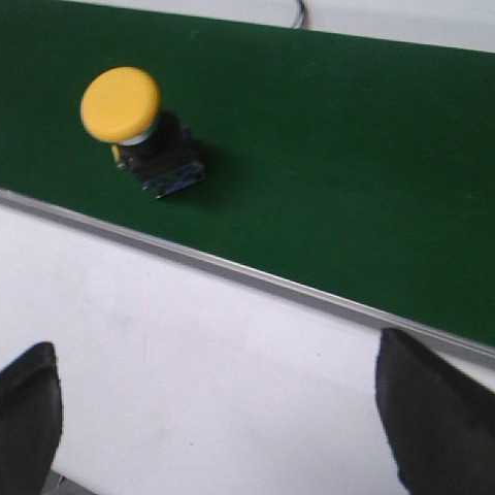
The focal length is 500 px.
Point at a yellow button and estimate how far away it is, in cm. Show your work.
Position in the image: (120, 103)
Opposite edges: (81, 104), (159, 104)
Apparent span = 159 - 81 = 78 px
True span ≈ 3.4 cm
Depth = focal length * true span / apparent span = 500 * 3.4 / 78 = 21.8 cm
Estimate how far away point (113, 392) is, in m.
0.324
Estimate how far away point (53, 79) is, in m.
0.329
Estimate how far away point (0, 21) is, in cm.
35.5
